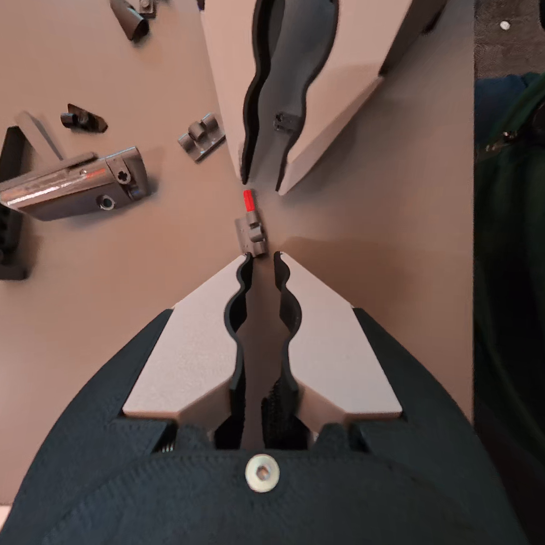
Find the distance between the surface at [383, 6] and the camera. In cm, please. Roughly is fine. Along the camera's viewing axis, the surface at [383, 6] is 9 centimetres out.
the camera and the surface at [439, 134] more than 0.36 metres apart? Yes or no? No
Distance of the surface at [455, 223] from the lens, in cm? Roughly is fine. The range from the camera to the surface at [455, 223] is 16 centimetres.
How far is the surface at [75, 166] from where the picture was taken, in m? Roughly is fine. The distance from the camera to the surface at [75, 166] is 0.14 metres.
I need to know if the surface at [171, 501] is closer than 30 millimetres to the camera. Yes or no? No
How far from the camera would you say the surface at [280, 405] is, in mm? The camera is separated from the surface at [280, 405] by 146 millimetres.
